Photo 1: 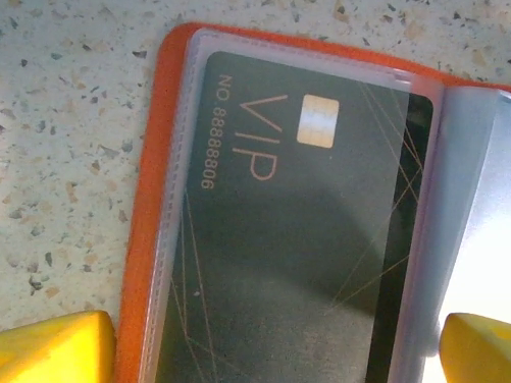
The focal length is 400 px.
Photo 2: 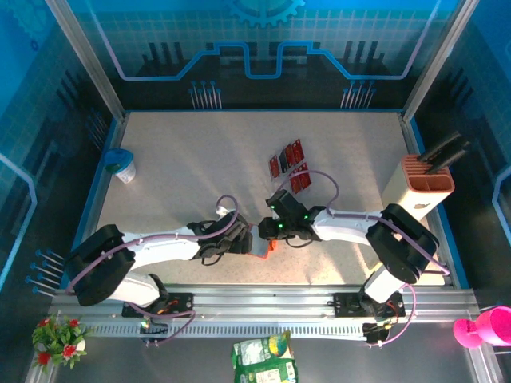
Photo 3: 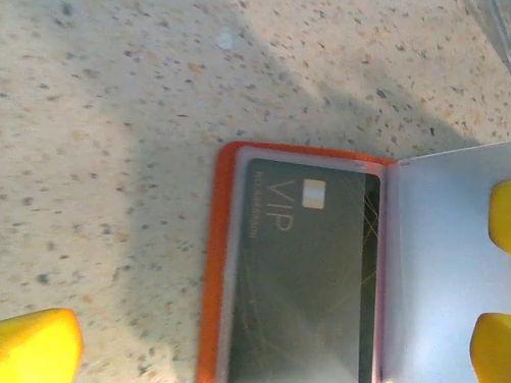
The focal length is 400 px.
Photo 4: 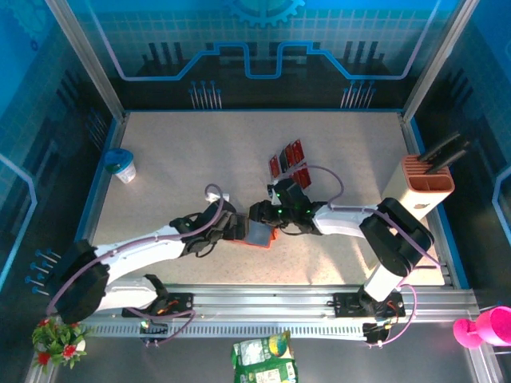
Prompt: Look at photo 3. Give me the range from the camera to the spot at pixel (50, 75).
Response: I'd estimate 15.4 centimetres.

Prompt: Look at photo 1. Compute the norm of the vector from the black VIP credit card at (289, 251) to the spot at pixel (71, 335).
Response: ~4.7 centimetres

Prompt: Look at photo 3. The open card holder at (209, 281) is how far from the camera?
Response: 14.8 centimetres from the camera.

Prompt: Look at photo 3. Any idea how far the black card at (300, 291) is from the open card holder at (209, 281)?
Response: The distance is about 3.4 centimetres.

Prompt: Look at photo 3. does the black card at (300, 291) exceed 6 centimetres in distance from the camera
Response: yes

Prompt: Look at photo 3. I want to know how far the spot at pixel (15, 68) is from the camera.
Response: It's about 15.3 centimetres away.

